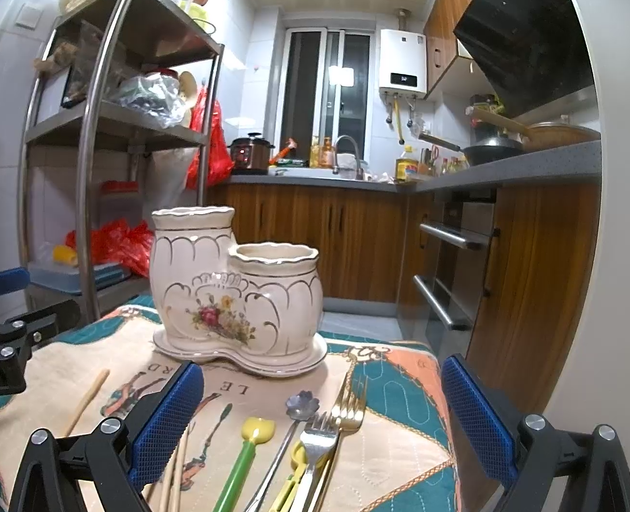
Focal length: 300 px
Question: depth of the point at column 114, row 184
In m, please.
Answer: 0.853

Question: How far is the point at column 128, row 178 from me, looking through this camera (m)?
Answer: 1.013

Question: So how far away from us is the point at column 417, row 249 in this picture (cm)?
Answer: 132.4

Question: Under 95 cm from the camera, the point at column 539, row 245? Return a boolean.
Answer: True

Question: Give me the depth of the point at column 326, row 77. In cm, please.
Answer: 216.1

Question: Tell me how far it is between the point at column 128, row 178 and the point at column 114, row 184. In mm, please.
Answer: 180

